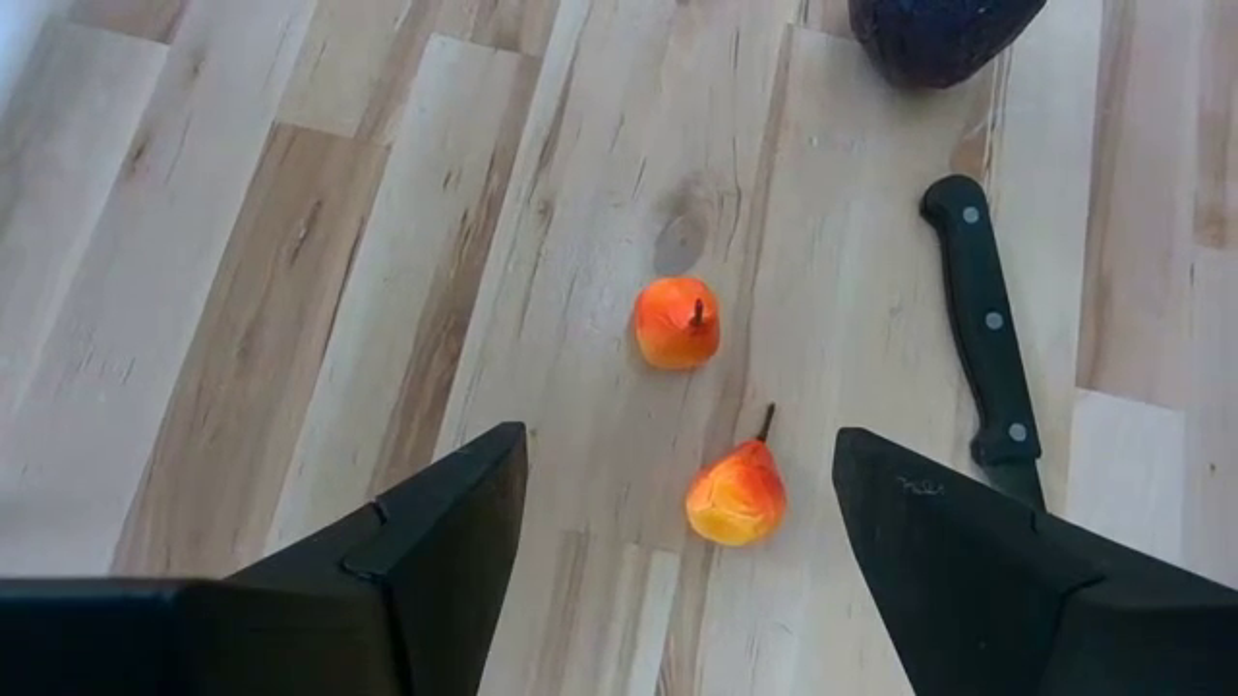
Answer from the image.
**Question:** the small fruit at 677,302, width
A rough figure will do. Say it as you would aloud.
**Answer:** Three centimetres

